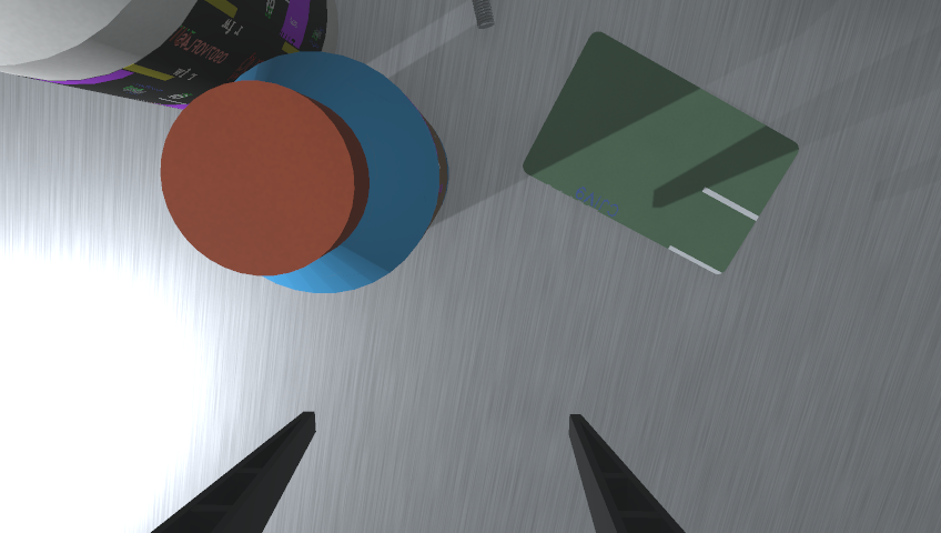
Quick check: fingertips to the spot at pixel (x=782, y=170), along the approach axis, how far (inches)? The approach depth from the fingertips to the spot at pixel (x=782, y=170) is about 2.8 inches.
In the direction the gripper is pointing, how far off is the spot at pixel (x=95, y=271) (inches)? Ignoring sideways offset, the spot at pixel (x=95, y=271) is ahead of the fingertips along the gripper's pointing direction by 2.5 inches.
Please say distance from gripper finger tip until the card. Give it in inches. The card sits 4.8 inches from the gripper's fingertips.
